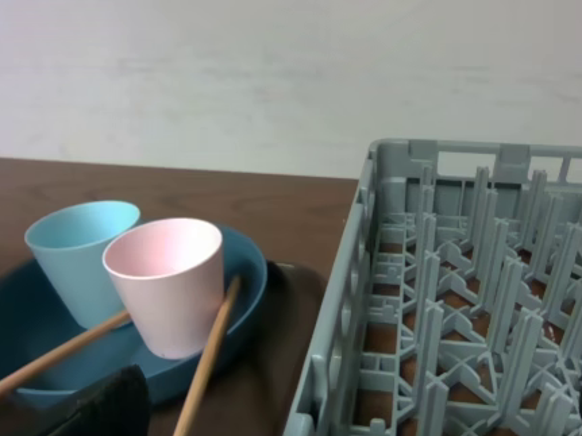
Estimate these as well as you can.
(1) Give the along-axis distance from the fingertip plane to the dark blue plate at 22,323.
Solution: 7.7 in
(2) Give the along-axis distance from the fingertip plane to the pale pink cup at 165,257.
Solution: 8.7 in
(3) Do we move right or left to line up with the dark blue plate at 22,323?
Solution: Left
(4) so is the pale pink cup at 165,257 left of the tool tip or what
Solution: Yes
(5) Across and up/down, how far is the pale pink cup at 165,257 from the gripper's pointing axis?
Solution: Left 5.7 in; down 3.0 in
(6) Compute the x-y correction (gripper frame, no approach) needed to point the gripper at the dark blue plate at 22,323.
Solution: Left 9.8 in; down 4.7 in
